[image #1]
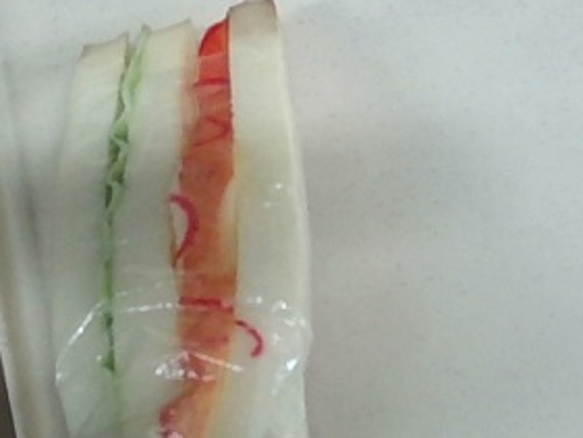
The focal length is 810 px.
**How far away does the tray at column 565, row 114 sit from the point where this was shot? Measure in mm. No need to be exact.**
207 mm, roughly.

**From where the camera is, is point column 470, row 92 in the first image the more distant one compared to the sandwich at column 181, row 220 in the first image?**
yes

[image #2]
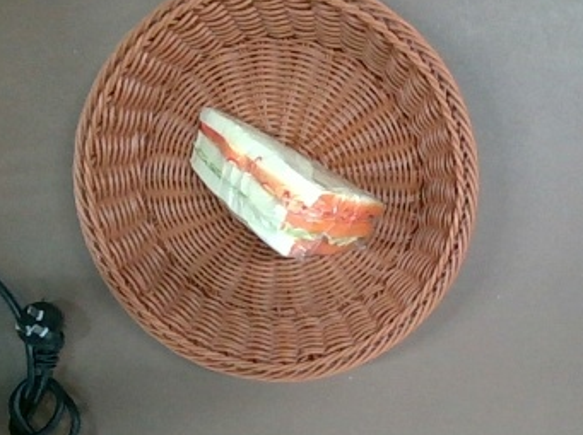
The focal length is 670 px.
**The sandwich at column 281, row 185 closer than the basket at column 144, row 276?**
yes

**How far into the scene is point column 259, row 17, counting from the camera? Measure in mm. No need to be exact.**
Approximately 499 mm.

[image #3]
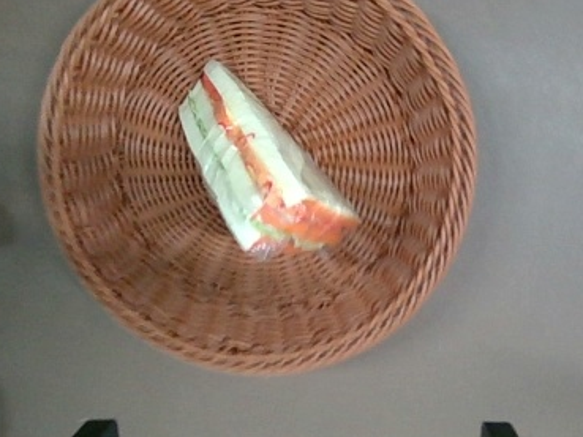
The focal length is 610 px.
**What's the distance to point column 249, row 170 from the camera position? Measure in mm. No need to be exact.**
Its depth is about 362 mm.

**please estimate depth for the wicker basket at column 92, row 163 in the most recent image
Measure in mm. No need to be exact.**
Roughly 453 mm.

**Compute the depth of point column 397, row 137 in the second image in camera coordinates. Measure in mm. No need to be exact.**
It's 508 mm away.

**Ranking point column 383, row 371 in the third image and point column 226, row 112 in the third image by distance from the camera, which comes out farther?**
Point column 383, row 371 in the third image is more distant.

